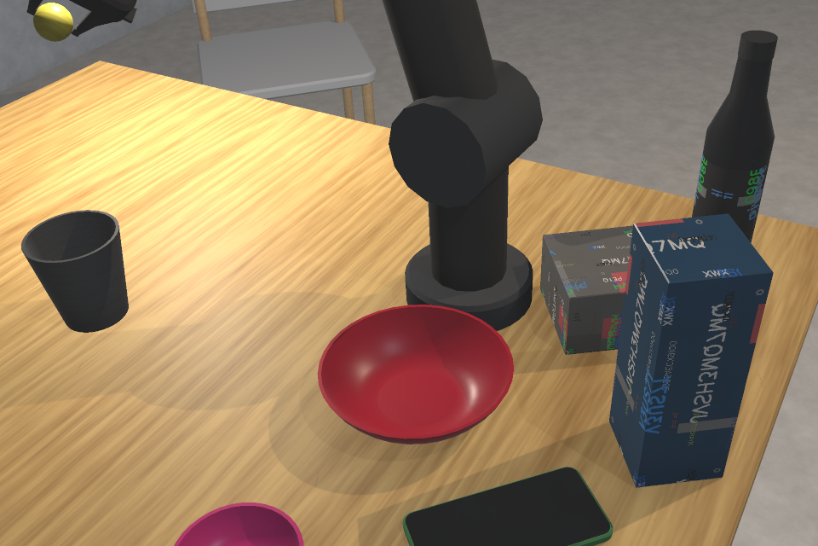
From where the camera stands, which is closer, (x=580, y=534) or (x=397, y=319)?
(x=580, y=534)

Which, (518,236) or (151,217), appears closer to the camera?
(518,236)

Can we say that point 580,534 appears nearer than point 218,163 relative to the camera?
Yes

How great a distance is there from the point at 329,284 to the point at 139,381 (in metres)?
0.209

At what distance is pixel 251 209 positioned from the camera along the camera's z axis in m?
0.998

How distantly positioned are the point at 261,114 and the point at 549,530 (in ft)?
2.557

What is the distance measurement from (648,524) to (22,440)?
1.667ft

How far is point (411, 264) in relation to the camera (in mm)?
833

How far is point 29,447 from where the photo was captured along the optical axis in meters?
0.711

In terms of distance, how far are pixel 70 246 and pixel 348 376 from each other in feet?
1.057

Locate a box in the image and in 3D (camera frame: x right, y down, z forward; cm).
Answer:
(685,346), at (18.2, 4.9, 56.4)

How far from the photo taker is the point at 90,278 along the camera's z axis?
787 millimetres

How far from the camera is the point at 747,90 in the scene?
75.7 centimetres

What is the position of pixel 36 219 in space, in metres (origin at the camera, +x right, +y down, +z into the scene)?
(-0.436, -0.062, 1.004)

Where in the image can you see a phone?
[515, 515]

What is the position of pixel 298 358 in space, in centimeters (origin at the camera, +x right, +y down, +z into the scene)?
(-10.1, 7.8, 78.3)

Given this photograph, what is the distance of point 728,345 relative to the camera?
22.37 inches

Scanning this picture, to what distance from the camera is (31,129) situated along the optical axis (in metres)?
1.201

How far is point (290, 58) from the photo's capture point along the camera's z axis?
226.4cm
